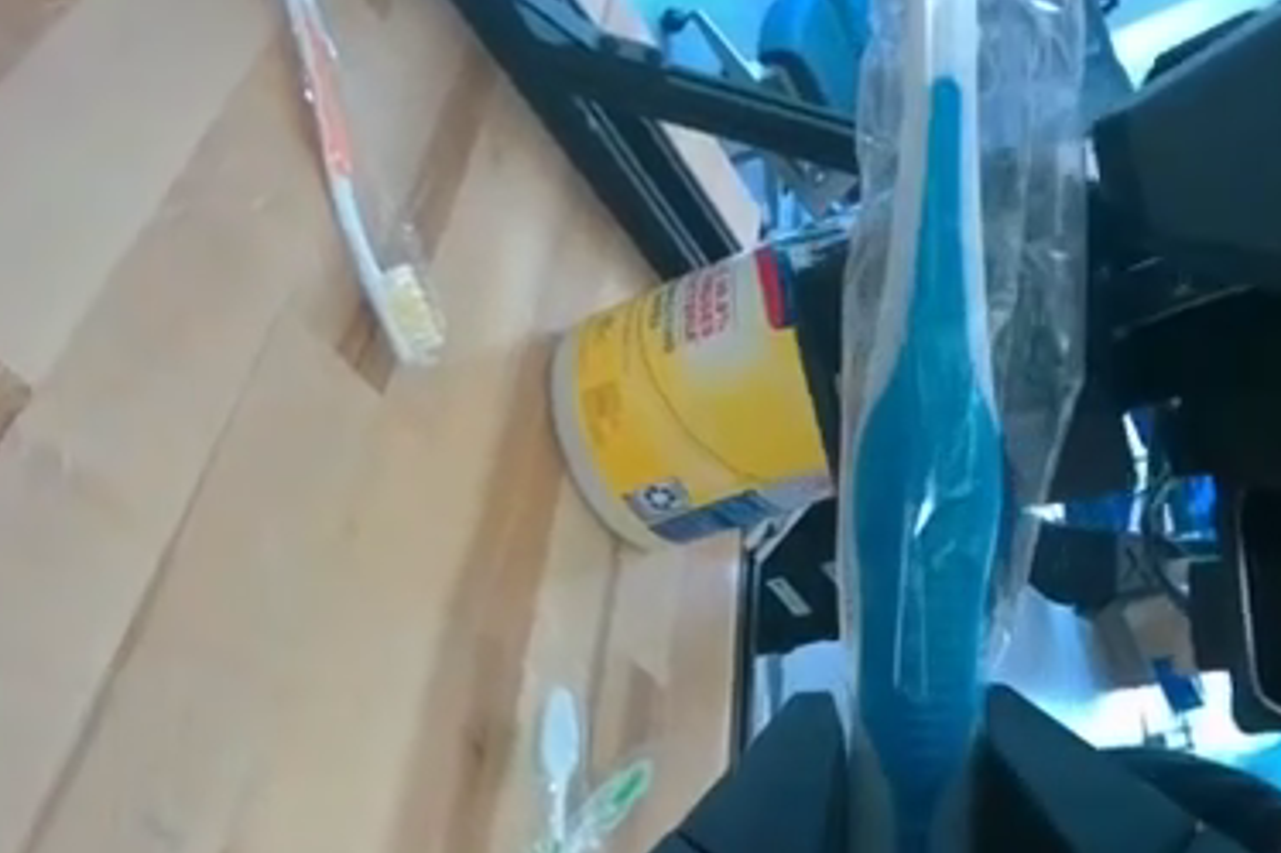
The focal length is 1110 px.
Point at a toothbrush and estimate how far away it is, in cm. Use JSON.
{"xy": [923, 512], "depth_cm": 8.9}
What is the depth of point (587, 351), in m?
0.46
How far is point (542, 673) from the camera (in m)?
0.41
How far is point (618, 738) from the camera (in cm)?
43.8
